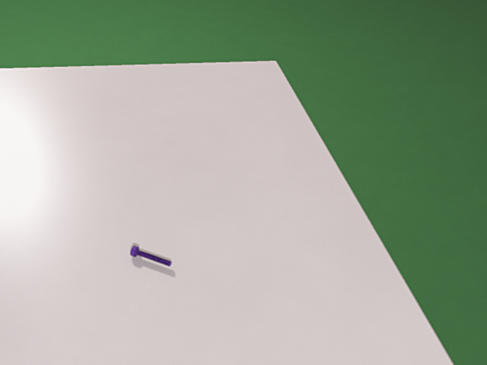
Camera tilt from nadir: 53 degrees
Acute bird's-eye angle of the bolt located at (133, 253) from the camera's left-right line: 22 degrees
